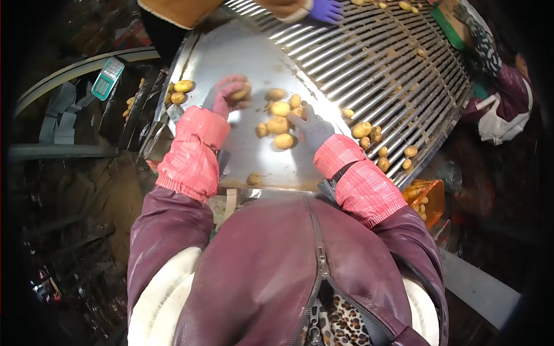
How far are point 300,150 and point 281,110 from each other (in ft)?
0.393

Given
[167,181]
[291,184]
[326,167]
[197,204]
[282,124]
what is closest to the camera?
[167,181]

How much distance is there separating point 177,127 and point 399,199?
17.46 inches

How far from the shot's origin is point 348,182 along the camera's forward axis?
33.5cm

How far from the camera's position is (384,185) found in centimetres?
29.2

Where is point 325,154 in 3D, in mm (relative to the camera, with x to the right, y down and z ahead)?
(104, -40, 376)

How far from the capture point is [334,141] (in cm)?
36.5

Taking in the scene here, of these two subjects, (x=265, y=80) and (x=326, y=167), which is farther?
(x=265, y=80)

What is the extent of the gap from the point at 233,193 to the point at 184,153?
180 millimetres

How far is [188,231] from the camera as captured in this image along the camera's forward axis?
0.226m

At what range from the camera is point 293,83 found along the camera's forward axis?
1.543ft

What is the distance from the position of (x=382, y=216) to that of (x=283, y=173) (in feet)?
0.935

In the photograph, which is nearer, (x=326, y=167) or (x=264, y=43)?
(x=326, y=167)

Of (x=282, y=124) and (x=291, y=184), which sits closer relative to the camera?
(x=282, y=124)

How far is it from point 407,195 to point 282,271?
844 millimetres

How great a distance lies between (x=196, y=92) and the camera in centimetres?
47.6

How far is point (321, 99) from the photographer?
18.70 inches

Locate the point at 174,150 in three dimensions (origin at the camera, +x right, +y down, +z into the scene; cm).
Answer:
(-20.0, -4.4, 30.0)

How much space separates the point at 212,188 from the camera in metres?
0.313

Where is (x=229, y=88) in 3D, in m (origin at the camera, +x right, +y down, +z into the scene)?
(-0.099, -0.172, 0.322)

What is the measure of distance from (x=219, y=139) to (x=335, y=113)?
0.334 m

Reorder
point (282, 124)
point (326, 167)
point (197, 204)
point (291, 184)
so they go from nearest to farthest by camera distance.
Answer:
point (197, 204) < point (326, 167) < point (282, 124) < point (291, 184)

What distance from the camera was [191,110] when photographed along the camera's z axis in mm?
306
